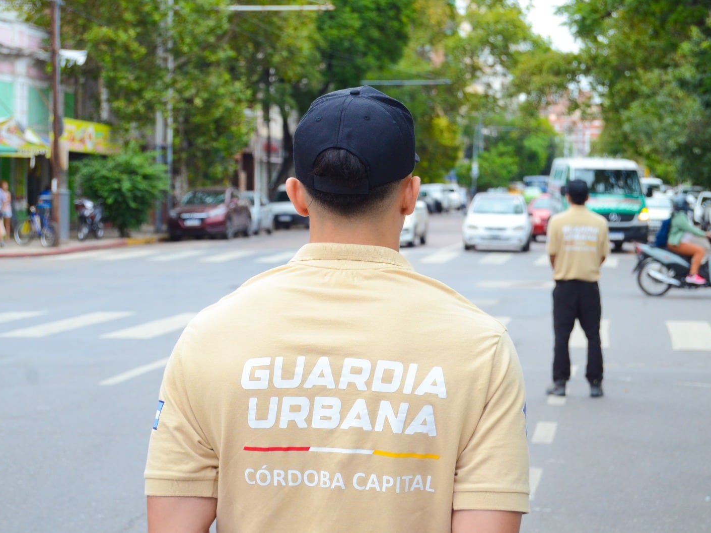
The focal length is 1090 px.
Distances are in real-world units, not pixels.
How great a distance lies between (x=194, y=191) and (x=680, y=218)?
2023cm

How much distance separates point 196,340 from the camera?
1889 millimetres

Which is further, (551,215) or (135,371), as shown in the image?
(551,215)

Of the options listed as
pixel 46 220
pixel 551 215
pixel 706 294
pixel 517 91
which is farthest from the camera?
pixel 517 91

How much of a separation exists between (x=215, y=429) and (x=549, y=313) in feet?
44.3

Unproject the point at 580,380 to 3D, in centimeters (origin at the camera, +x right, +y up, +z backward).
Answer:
(201, -102, -974)

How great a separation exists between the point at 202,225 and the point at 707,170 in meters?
17.8

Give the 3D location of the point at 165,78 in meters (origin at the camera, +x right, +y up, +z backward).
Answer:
(-5.90, 5.86, -33.93)

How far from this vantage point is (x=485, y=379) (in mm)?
1826

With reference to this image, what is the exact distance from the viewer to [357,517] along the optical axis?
1.83m

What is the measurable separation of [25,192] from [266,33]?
10504 millimetres

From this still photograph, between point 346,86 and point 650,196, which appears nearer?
point 650,196

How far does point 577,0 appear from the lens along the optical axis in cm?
2590

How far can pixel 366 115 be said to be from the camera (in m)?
1.91

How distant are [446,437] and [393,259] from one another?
13.2 inches

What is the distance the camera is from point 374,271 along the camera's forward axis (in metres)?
1.91

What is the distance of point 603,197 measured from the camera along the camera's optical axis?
3009cm

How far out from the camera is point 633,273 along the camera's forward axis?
65.6 feet

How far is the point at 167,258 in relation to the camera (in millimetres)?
25030

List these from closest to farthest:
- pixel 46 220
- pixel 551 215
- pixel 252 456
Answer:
pixel 252 456 < pixel 46 220 < pixel 551 215

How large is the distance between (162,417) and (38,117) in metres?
32.0

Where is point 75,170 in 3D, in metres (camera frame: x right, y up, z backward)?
(-8.61, 2.94, -33.50)

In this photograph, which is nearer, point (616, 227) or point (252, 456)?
point (252, 456)
